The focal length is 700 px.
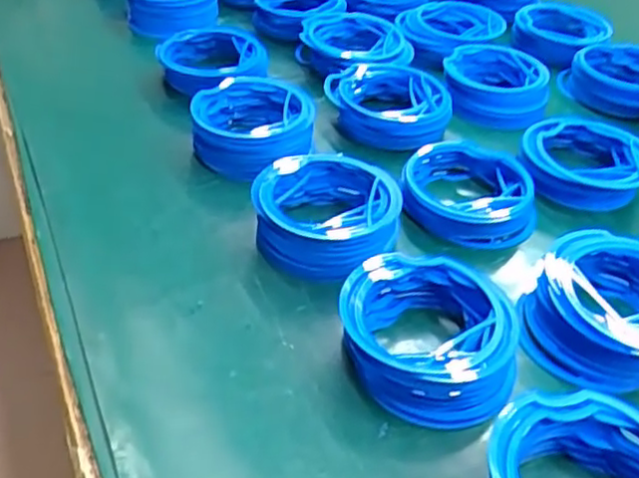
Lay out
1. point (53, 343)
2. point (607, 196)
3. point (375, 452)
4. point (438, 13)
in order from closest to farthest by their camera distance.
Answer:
point (375, 452) → point (53, 343) → point (607, 196) → point (438, 13)

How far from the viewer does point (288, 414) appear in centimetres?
38.9

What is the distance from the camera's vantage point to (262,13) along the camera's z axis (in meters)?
0.771

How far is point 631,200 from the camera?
22.21 inches

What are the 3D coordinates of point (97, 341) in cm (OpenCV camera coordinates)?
(-13.1, 6.0, 41.7)

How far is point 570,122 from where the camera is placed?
1.914 ft

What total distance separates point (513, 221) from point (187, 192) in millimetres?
242

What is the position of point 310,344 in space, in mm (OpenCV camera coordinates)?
(-5, 63, 426)

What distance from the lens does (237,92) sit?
1.956ft

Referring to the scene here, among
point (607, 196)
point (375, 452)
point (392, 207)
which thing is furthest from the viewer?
point (607, 196)

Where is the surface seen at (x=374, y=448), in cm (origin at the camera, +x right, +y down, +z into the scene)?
(2.9, 11.2, 37.9)

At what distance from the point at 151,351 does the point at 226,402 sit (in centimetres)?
5.7

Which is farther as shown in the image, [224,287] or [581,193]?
[581,193]

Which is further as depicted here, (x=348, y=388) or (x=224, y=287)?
(x=224, y=287)

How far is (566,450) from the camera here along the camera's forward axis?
36.8 cm

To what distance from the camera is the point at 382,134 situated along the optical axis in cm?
59.6

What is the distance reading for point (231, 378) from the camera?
1.325 ft

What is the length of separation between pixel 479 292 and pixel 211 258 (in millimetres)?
178

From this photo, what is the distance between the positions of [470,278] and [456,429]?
0.096m

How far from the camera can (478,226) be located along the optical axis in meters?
0.509

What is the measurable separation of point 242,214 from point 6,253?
1229mm

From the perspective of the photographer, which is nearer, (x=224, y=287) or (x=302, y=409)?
(x=302, y=409)

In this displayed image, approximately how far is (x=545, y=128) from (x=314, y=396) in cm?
31.6
